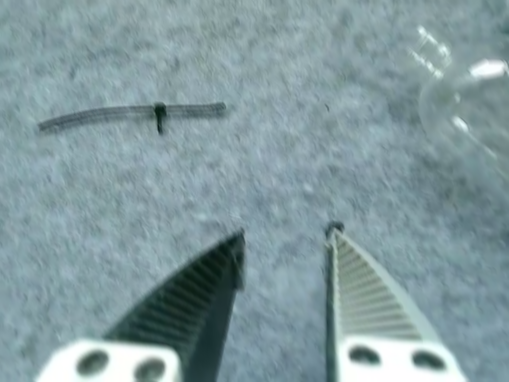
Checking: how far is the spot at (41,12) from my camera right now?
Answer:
Around 0.207 m.
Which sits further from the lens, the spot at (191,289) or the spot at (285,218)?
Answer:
The spot at (285,218).
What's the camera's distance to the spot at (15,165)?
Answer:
Around 0.207 m.
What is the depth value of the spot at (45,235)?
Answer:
Around 0.200 m.
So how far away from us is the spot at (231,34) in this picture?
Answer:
Around 0.174 m.
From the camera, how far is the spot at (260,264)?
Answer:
Around 0.166 m.
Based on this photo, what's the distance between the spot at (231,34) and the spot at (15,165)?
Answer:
Around 0.144 m.
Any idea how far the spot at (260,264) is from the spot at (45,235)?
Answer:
Around 0.124 m.
